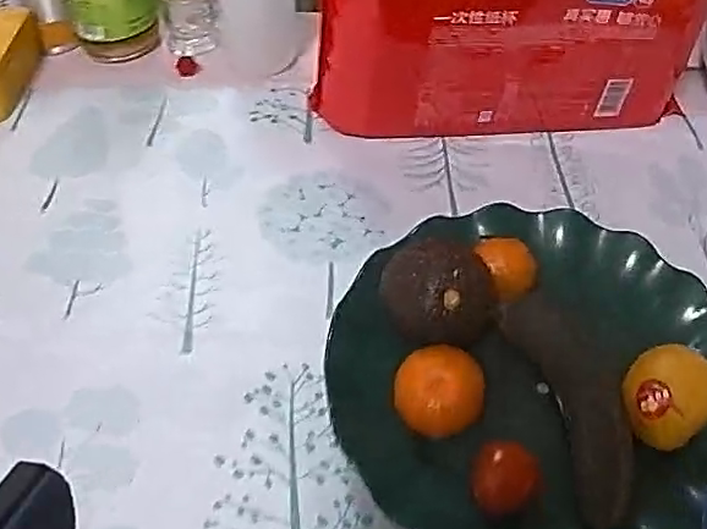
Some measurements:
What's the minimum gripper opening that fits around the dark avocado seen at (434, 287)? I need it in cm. 6.1 cm.
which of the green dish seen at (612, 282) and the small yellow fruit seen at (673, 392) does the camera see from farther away The green dish.
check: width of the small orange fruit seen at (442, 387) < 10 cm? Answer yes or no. Yes.
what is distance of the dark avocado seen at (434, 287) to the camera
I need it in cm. 36.7 cm.
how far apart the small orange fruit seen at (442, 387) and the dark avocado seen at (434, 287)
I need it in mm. 49 mm.
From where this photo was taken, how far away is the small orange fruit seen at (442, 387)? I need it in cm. 36.2 cm.
